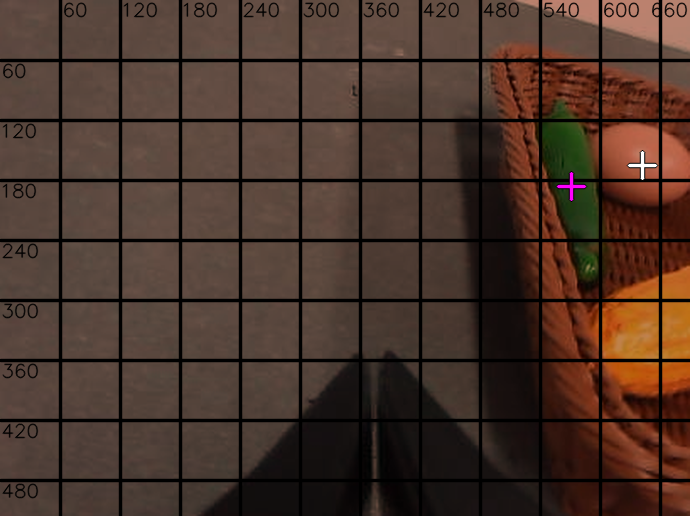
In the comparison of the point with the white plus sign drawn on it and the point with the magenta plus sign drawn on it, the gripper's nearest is the point with the magenta plus sign drawn on it.
